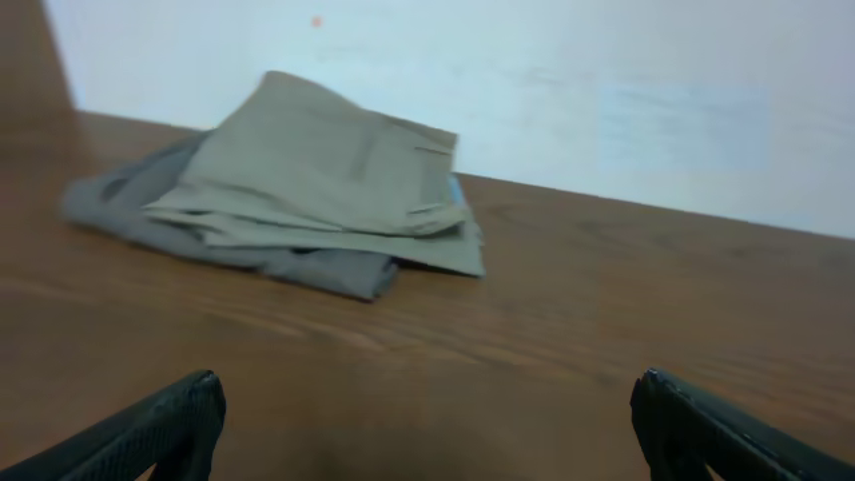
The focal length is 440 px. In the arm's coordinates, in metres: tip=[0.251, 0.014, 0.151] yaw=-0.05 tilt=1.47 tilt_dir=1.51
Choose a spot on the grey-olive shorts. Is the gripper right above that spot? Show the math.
Grey-olive shorts: at (327, 174)
Going straight down, the gripper lands: below the picture
Gap right in the picture ≈ -0.092 m
Gap up in the picture ≈ 0.370 m
Picture right, in the arm's axes = (cos(yaw), sin(yaw)) = (cos(-0.05), sin(-0.05)) = (0.999, -0.050)
Picture up, in the arm's axes = (-sin(yaw), cos(yaw)) = (0.050, 0.999)
Move = gap right · picture right + gap up · picture up = -0.092 · (0.999, -0.050) + 0.370 · (0.050, 0.999) = (-0.073, 0.374) m
Target = tip + move = (0.251, 0.014) + (-0.073, 0.374) = (0.178, 0.388) m
Length of the move = √((-0.073)² + 0.374²) = 0.381 m
Lined up (within 0.02 m)? 0.381 ≥ 0.02, so no
